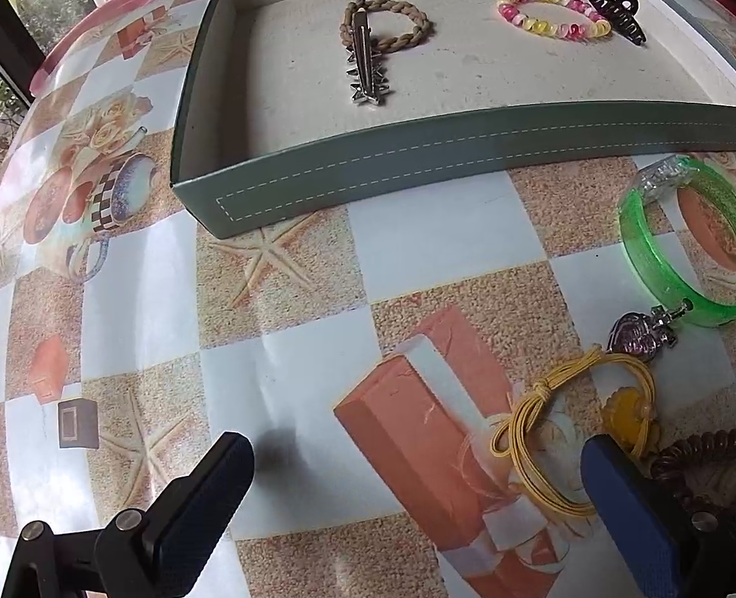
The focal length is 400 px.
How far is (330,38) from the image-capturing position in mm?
188

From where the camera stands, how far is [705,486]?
0.09 meters

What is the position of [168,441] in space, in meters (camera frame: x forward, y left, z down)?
(0.120, 0.071, 0.048)

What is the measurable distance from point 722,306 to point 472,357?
0.310 feet

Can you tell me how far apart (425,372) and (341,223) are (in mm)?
61

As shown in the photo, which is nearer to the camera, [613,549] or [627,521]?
[627,521]

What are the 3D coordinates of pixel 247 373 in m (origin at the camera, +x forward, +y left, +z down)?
(0.126, 0.040, 0.024)

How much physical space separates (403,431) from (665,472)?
3.45 inches

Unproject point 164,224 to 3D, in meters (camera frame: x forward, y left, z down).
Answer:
(0.155, 0.090, -0.033)

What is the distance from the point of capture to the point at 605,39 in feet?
0.55

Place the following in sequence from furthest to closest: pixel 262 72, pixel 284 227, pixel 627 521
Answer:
pixel 262 72 → pixel 284 227 → pixel 627 521

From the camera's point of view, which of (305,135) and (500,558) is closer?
(500,558)

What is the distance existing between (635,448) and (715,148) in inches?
6.43

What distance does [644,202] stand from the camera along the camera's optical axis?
0.400 feet

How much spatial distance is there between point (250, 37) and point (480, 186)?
0.596 ft

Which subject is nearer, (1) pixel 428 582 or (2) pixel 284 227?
(1) pixel 428 582

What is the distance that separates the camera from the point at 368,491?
10.8 centimetres

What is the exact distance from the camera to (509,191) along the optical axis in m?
0.14

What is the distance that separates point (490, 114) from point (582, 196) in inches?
2.11

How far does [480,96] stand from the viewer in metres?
0.15

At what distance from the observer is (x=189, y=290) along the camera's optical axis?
141 mm

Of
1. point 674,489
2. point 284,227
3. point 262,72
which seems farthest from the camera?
point 262,72

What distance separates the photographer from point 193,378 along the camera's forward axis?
0.13 m
